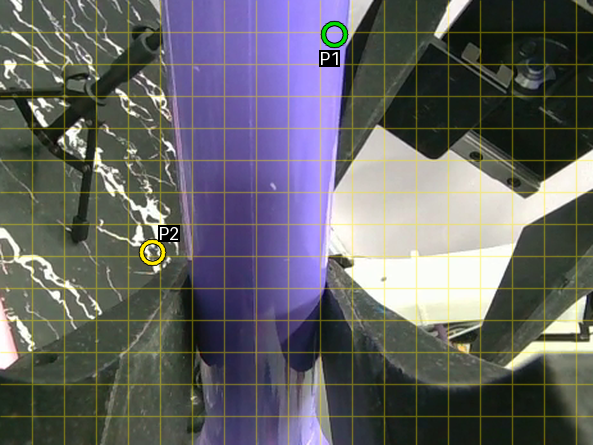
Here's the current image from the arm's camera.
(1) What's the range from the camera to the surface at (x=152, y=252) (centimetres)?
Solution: 50.2
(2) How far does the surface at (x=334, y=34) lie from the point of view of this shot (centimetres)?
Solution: 8.1
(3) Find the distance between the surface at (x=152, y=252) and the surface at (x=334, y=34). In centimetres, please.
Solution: 45.2
